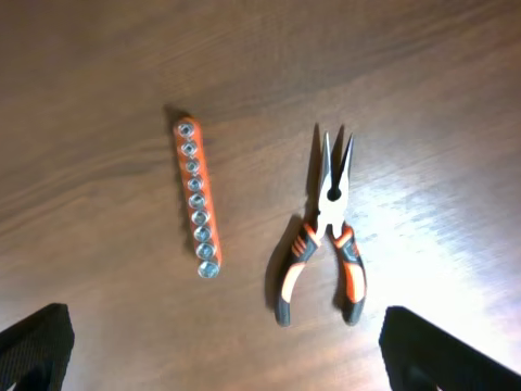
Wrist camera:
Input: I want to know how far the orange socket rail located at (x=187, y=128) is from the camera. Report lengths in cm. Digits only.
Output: 25.0
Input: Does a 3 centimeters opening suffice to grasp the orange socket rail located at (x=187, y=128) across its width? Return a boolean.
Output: true
